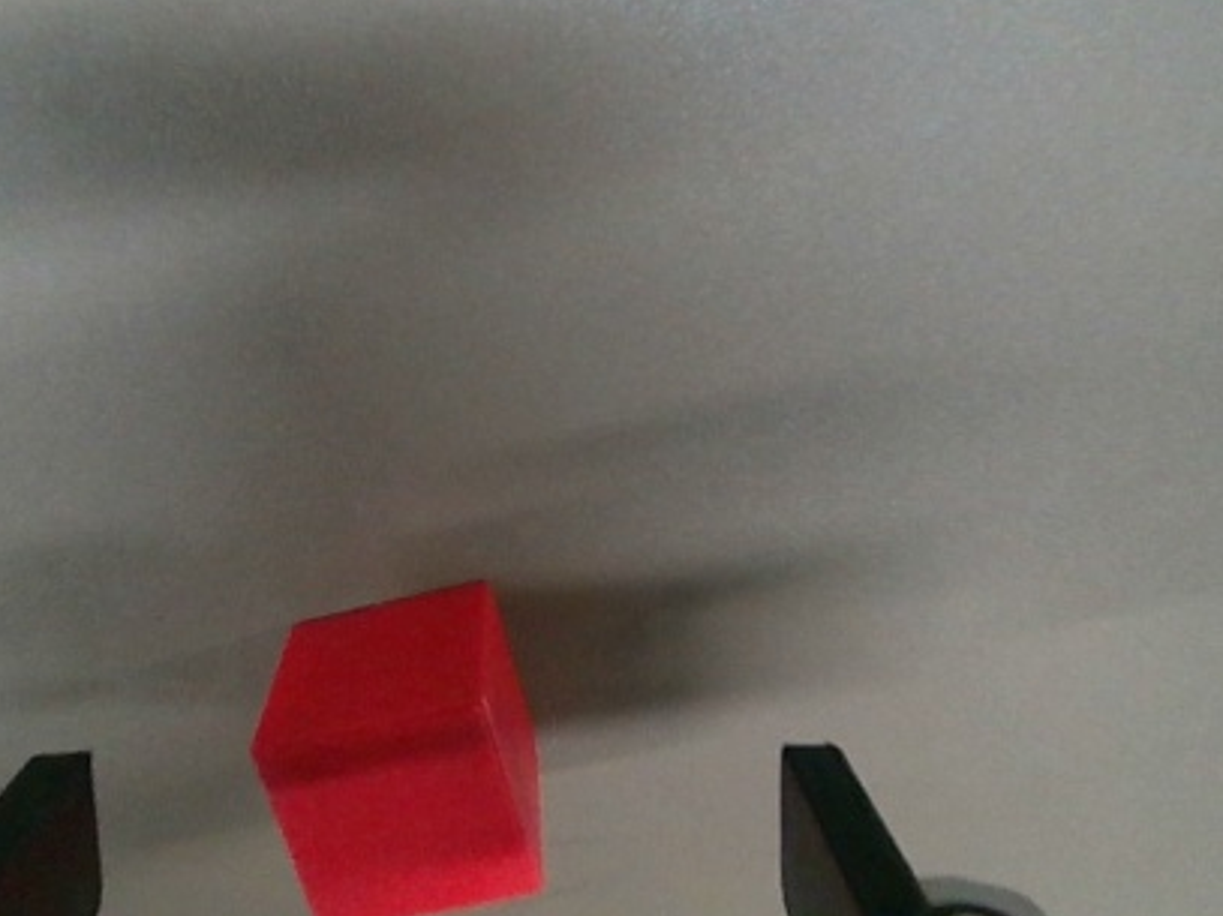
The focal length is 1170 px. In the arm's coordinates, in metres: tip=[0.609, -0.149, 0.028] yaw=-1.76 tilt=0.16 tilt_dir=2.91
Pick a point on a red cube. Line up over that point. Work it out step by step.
Red cube: at (395, 749)
Spot straight below the gripper: (441, 770)
Error right in the picture: about -0.006 m
Error up in the picture: about 0.005 m
Picture right, in the arm's axes = (cos(yaw), sin(yaw)) = (cos(-1.76), sin(-1.76)) = (-0.188, -0.982)
Picture up, in the arm's axes = (-sin(yaw), cos(yaw)) = (0.982, -0.188)
Move = error right * picture right + error up * picture up = -0.006 * (-0.188, -0.982) + 0.005 * (0.982, -0.188) = (0.006, 0.005) m
New position = tip + move = (0.609, -0.149) + (0.006, 0.005) = (0.615, -0.144) m
Distance to move = sqrt(0.006^2 + 0.005^2) = 0.008 m
Lined up before the move (within 0.02 m)? 0.008 < 0.02, so yes
